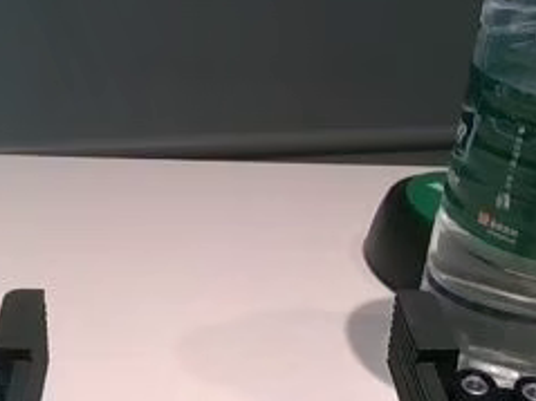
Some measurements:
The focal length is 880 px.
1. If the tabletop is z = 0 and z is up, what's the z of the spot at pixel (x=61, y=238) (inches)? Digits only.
0.0
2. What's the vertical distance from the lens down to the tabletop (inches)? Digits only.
8.1
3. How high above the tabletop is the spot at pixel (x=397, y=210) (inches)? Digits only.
1.2
